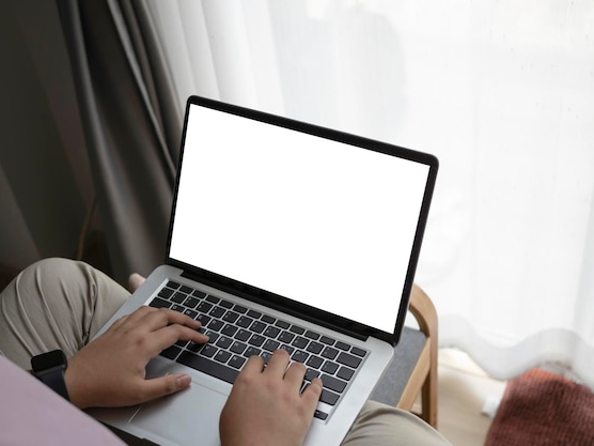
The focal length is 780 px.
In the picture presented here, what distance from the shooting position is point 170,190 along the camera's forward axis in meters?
1.61

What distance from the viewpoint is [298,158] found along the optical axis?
1.05 metres

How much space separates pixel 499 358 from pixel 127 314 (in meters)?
0.82

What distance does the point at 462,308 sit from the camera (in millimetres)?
1579

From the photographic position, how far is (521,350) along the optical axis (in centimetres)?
154

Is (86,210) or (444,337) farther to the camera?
(86,210)

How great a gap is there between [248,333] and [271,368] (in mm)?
124

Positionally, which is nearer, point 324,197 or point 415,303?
point 324,197

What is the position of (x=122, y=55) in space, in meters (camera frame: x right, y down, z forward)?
(-0.32, -0.31, 1.44)

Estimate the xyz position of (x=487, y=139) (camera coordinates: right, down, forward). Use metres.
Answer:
(0.32, -0.14, 1.31)

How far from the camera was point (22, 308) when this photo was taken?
42.0 inches

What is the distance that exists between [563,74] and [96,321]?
0.78 m

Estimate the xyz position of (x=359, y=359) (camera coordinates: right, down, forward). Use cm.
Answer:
(8, 18, 102)

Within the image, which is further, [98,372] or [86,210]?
[86,210]

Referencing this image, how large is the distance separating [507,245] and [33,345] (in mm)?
839

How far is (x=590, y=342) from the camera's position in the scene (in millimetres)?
1463

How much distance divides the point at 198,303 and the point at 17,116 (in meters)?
0.91

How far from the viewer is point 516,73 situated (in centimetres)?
122

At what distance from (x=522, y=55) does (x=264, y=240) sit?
19.3 inches

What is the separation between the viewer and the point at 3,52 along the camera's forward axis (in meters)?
1.70

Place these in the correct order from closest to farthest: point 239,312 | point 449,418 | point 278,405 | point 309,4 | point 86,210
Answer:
point 278,405, point 239,312, point 309,4, point 449,418, point 86,210

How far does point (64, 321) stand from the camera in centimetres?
110

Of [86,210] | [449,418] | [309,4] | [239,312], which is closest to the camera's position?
[239,312]
